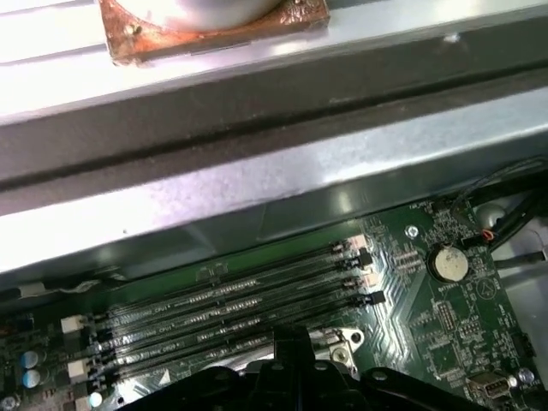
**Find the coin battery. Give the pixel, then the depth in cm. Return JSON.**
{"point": [450, 263], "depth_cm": 19.4}

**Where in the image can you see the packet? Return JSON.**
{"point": null}

